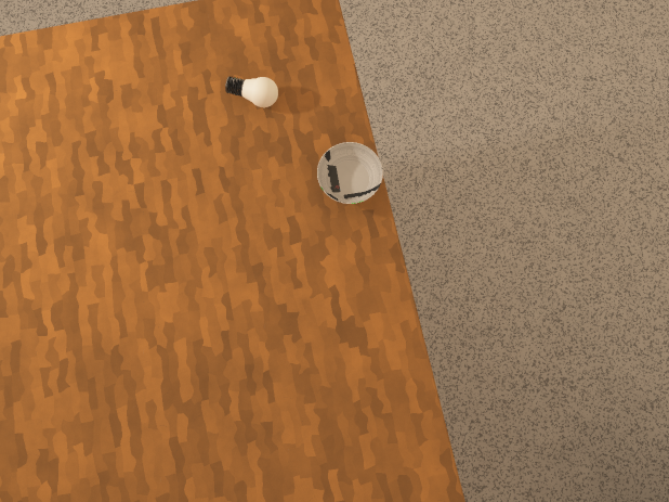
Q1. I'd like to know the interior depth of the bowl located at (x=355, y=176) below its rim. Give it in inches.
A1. 1.0 inches.

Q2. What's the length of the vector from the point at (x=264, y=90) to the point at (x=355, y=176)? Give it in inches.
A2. 7.0 inches.

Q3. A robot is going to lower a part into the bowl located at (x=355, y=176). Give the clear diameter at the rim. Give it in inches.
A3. 3.5 inches.

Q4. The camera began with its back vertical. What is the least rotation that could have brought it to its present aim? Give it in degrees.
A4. 76 deg.

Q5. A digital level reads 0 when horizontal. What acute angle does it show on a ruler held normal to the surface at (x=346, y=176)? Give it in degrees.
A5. 90 deg.

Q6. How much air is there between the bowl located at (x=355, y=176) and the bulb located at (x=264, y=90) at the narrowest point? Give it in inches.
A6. 4.4 inches.

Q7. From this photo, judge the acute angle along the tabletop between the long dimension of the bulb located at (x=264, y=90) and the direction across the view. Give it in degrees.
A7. 14 deg.

